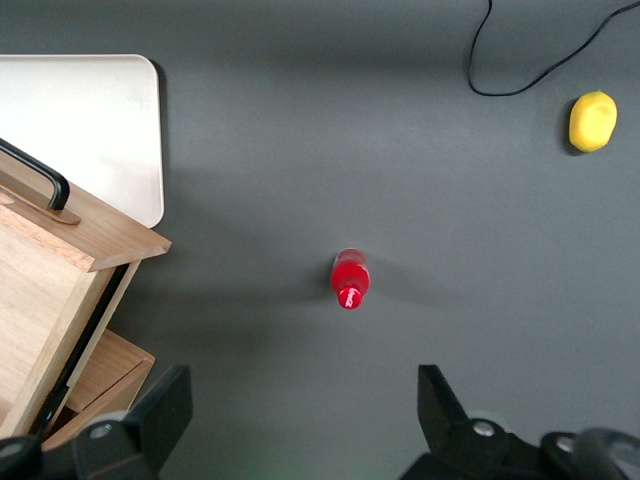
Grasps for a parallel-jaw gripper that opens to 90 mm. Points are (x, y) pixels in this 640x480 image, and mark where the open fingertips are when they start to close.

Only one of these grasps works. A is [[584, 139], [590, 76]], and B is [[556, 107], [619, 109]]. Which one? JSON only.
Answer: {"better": "B", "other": "finger_hits_object"}

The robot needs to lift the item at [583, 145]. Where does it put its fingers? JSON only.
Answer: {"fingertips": [[587, 154], [590, 90]]}

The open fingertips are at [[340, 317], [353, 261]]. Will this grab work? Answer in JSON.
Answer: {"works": true}

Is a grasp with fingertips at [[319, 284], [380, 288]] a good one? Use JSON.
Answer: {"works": true}

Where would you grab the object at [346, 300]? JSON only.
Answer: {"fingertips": [[330, 270], [374, 305]]}

